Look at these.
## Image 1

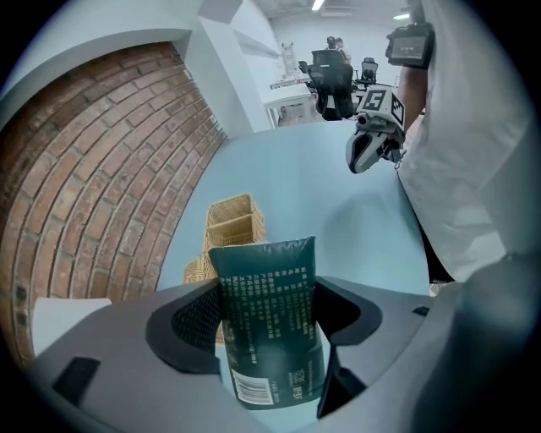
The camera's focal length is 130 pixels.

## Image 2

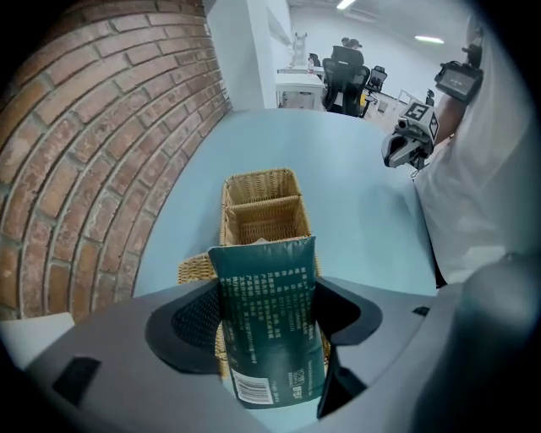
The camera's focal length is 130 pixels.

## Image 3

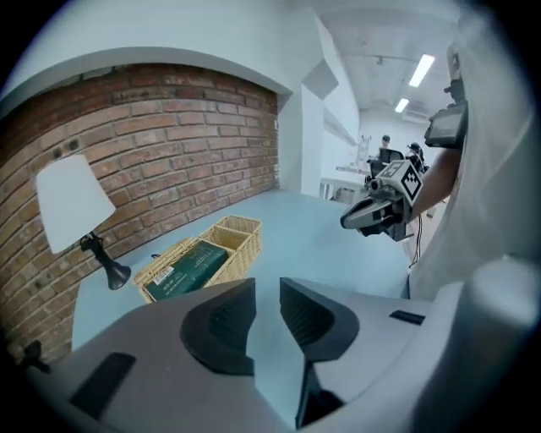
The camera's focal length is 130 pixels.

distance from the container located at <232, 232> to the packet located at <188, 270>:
0.14 meters
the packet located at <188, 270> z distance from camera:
0.20 meters
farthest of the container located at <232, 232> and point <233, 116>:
point <233, 116>
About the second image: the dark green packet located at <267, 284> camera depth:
0.09 meters
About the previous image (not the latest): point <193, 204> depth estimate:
0.31 meters
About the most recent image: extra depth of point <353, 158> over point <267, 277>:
3.43 meters
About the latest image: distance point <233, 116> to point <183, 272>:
0.70 meters
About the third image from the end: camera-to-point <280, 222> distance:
0.34 meters
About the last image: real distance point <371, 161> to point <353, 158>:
3.27 meters
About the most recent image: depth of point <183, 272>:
0.20 meters
